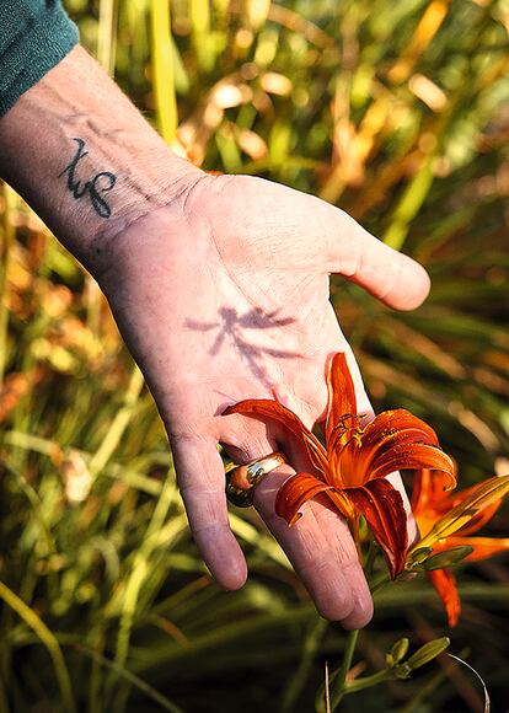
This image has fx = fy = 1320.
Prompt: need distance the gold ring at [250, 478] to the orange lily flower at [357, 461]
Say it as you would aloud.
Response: Four centimetres.

